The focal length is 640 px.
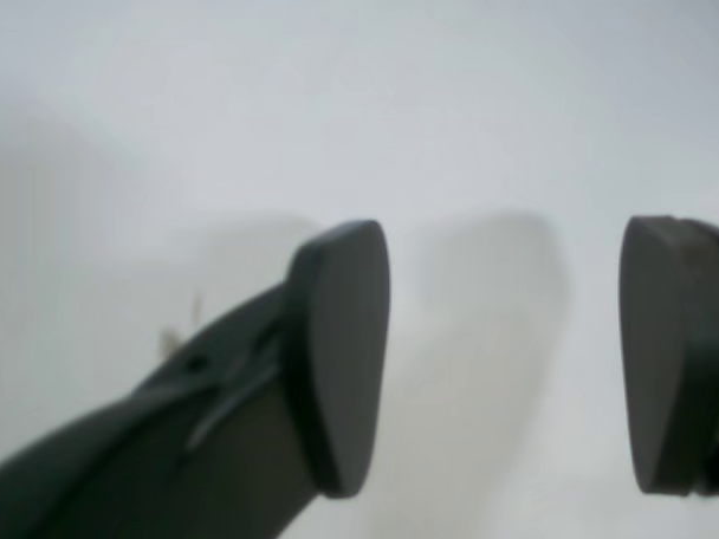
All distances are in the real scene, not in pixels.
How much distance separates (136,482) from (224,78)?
0.11 meters

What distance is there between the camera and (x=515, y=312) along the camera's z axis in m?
0.14

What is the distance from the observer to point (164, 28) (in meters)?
0.16

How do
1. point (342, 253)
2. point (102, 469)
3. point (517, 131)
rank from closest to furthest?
point (102, 469), point (342, 253), point (517, 131)

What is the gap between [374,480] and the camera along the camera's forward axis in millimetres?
158

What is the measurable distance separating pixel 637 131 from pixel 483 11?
4.2 centimetres

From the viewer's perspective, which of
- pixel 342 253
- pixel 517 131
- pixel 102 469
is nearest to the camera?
pixel 102 469

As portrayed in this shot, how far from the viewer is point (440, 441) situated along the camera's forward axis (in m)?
0.15

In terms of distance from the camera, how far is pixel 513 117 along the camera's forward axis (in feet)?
0.46

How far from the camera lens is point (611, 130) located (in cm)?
13.2

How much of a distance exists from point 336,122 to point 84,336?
81 millimetres

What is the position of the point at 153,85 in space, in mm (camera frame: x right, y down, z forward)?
(-45, -42, 165)

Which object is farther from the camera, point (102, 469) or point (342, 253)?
point (342, 253)

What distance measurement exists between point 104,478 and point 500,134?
0.340ft

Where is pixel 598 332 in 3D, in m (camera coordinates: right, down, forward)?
(0.054, 0.014, 0.139)

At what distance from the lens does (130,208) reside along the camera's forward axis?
16.9 centimetres

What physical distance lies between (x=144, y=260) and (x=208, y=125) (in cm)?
3.5

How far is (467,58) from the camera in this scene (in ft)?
0.46

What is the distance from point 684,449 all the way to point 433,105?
0.09 m

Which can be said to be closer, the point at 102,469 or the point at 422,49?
the point at 102,469

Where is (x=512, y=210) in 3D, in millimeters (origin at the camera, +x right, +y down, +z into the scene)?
(34, -13, 142)

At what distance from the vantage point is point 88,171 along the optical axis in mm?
171

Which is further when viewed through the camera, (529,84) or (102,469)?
(529,84)
